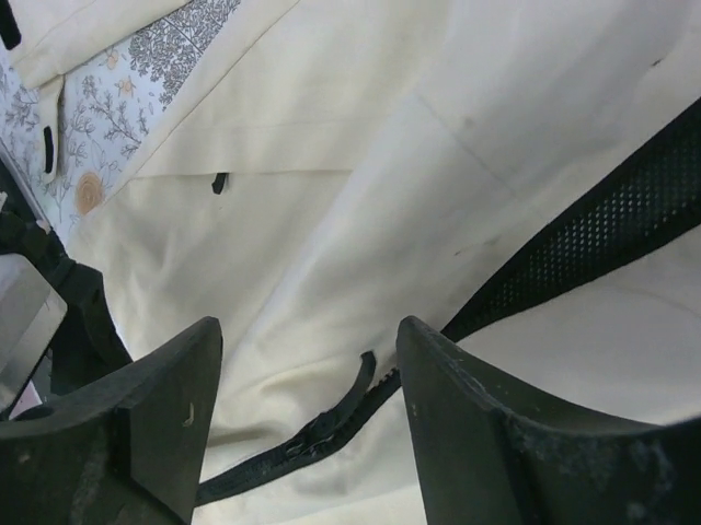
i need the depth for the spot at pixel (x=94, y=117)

It's 35.3 centimetres away.

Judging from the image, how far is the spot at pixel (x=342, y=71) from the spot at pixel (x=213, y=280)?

About 14.1 centimetres apart.

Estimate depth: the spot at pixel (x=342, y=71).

About 23.0 centimetres.

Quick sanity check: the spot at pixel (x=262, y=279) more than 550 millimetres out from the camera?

No

